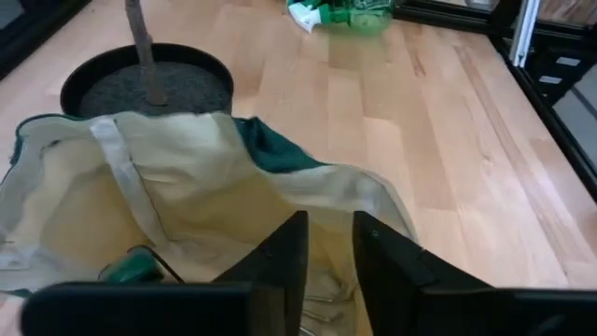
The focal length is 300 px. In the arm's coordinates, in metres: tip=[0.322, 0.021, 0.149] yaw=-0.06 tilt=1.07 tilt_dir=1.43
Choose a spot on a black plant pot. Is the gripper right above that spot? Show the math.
Black plant pot: at (147, 86)
Where the gripper would land: (283, 333)
Gap right in the image ≈ -0.122 m
Gap up in the image ≈ 0.143 m
Image right, in the arm's axes = (cos(yaw), sin(yaw)) = (cos(-0.06), sin(-0.06)) = (0.998, -0.060)
Image up, in the arm's axes = (-sin(yaw), cos(yaw)) = (0.060, 0.998)
Move = gap right * image right + gap up * image up = -0.122 * (0.998, -0.060) + 0.143 * (0.060, 0.998) = (-0.113, 0.150) m
Target = tip + move = (0.322, 0.021) + (-0.113, 0.150) = (0.209, 0.171) m
Distance to move = sqrt((-0.113)^2 + 0.150^2) = 0.188 m
Lined up (within 0.02 m)? 0.188 >= 0.02, so no
